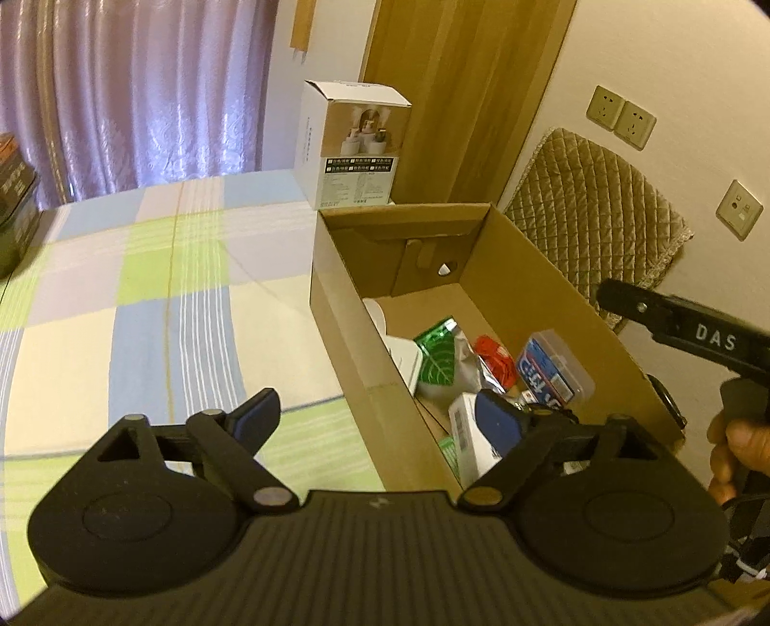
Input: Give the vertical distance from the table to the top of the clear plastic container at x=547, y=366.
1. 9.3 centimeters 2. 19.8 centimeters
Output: 1
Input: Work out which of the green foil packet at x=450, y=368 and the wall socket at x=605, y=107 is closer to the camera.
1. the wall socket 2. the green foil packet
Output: 2
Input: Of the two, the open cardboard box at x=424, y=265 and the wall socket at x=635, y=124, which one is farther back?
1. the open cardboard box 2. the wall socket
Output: 2
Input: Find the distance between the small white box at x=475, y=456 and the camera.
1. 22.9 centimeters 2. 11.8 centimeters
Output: 1
